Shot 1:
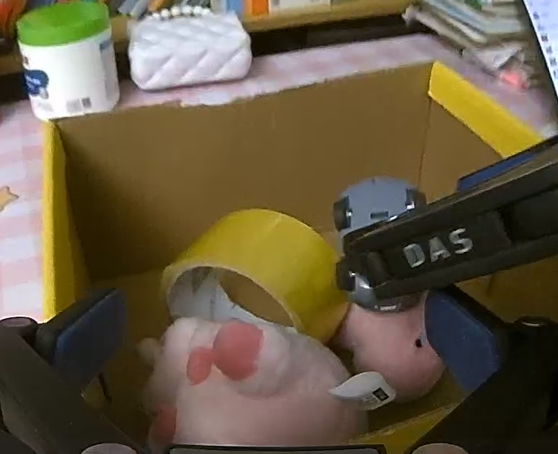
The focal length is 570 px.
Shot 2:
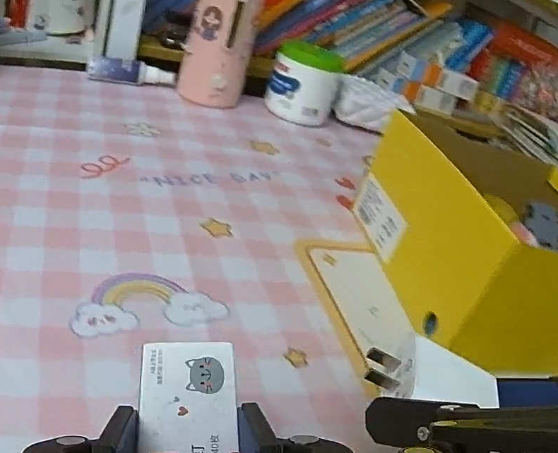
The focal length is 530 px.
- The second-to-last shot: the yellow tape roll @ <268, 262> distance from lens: 25.0 centimetres
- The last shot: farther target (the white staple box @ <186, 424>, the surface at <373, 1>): The surface at <373, 1>
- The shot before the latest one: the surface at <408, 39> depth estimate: 70.4 centimetres
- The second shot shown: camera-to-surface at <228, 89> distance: 67.7 centimetres
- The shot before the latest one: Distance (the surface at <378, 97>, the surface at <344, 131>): 3.0 centimetres
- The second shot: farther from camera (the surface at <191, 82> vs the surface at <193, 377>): The surface at <191, 82>
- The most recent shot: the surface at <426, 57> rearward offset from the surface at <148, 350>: 75.8 centimetres
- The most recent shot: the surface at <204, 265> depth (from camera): 39.1 centimetres
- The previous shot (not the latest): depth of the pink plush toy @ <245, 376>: 19.4 centimetres
